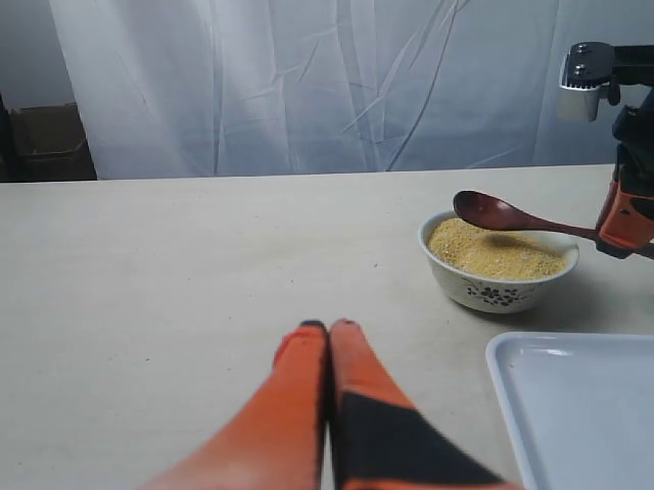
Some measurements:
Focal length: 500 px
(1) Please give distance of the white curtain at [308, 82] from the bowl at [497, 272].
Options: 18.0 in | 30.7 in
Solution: 18.0 in
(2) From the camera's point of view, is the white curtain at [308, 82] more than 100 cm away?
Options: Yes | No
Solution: No
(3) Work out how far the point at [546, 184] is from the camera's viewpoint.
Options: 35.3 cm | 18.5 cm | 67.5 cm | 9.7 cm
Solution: 67.5 cm
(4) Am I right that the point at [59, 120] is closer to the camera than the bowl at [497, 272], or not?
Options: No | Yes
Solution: No
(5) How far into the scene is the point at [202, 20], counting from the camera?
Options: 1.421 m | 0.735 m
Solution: 0.735 m
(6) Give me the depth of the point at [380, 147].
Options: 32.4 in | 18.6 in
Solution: 32.4 in
